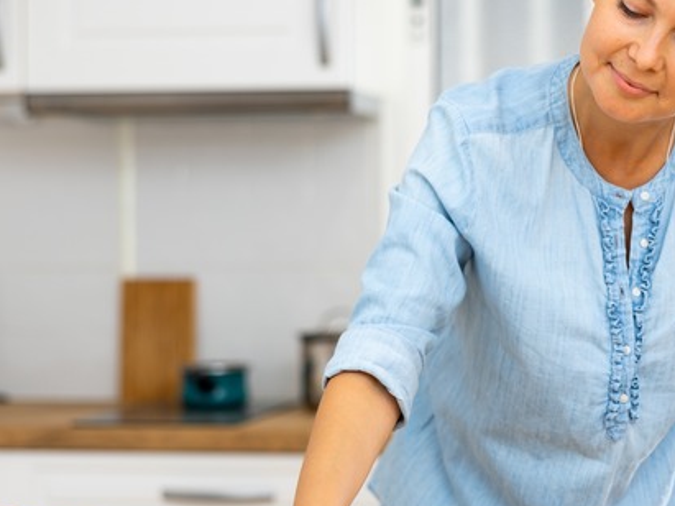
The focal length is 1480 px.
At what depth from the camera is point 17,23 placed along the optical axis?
2.96 meters

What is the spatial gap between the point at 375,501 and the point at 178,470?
0.36m

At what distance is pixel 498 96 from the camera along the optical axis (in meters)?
1.61

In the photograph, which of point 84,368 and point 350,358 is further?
point 84,368

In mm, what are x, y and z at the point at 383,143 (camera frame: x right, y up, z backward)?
(98, 233, -3153)

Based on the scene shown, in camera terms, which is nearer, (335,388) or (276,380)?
(335,388)

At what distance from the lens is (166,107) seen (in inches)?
118

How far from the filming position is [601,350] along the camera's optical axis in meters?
1.58

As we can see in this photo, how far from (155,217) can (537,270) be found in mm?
1836

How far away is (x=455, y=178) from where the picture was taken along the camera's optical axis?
154 centimetres

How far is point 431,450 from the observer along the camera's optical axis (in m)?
1.84

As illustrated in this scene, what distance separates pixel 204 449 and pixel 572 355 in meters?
1.21

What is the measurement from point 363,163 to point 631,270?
1.64 m

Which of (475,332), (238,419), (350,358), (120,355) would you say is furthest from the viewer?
(120,355)

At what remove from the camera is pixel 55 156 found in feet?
10.9

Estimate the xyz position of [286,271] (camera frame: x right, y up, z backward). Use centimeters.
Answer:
(-11, -4, -322)

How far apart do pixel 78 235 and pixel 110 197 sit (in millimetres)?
112

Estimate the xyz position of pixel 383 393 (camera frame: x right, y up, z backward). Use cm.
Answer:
(4, -14, -143)

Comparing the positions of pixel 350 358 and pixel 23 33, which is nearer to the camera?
pixel 350 358

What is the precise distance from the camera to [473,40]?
9.92 ft

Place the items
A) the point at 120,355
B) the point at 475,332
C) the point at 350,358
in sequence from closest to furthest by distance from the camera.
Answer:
the point at 350,358 < the point at 475,332 < the point at 120,355

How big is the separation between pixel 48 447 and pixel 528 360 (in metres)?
1.36

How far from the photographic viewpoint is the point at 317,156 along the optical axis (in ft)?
10.5
